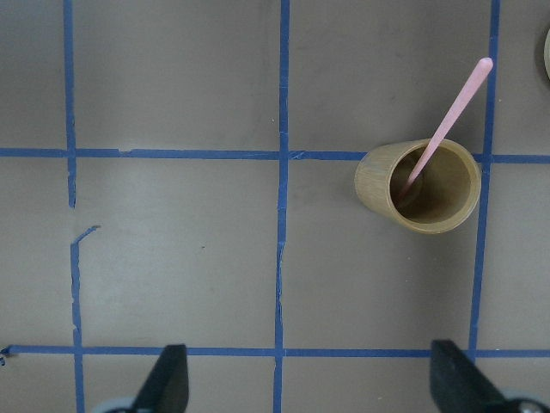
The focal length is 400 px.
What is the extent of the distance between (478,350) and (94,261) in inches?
18.88

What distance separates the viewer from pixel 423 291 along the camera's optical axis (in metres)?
0.48

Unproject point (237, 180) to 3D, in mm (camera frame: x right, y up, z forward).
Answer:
(-46, 31, 467)

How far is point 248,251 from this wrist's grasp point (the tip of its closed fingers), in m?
0.32

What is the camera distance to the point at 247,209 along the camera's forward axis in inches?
18.54

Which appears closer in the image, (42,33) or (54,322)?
(42,33)

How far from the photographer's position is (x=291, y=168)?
1.528 feet

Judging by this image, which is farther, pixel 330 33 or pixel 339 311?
pixel 339 311

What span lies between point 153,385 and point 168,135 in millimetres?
380

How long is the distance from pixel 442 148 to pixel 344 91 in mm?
151

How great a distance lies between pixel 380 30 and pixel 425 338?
0.37 meters

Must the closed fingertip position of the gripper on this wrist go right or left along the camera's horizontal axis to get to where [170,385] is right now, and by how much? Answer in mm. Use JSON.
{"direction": "left", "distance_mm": 44}

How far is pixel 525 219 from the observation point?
476 millimetres

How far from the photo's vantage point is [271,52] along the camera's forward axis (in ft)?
1.48

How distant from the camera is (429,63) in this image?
454 mm

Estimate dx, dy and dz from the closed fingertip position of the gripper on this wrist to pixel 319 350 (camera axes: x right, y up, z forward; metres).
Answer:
(0.040, -0.119, 0.331)

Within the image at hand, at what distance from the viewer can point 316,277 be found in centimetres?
48.1

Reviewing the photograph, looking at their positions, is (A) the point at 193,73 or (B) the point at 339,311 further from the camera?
(B) the point at 339,311

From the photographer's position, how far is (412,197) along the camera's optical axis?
0.46m

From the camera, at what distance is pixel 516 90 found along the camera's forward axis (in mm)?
459

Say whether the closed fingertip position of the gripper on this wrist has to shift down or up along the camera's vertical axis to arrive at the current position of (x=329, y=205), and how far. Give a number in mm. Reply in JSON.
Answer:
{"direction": "up", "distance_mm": 59}

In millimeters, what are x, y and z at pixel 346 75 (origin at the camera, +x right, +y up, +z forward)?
(80, 149, 455)

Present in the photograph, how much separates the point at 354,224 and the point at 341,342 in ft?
0.48

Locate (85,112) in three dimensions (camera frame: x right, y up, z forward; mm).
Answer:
(-219, 108, 457)

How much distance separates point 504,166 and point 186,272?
39.6 cm
